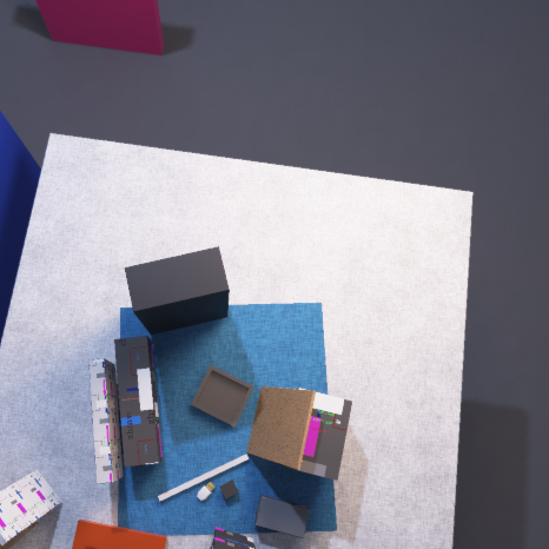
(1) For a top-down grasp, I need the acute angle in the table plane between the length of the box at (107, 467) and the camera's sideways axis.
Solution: 82 degrees
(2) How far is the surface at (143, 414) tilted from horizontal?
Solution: 0 degrees
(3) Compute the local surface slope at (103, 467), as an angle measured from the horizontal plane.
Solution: 0 degrees
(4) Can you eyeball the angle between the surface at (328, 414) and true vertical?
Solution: 90 degrees
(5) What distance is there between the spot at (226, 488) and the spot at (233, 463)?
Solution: 43 millimetres
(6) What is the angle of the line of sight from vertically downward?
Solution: 14 degrees
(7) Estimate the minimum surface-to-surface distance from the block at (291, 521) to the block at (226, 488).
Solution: 39 millimetres
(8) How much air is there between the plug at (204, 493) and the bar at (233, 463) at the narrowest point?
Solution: 7 millimetres
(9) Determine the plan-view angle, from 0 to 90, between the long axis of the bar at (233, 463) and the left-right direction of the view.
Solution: 26 degrees
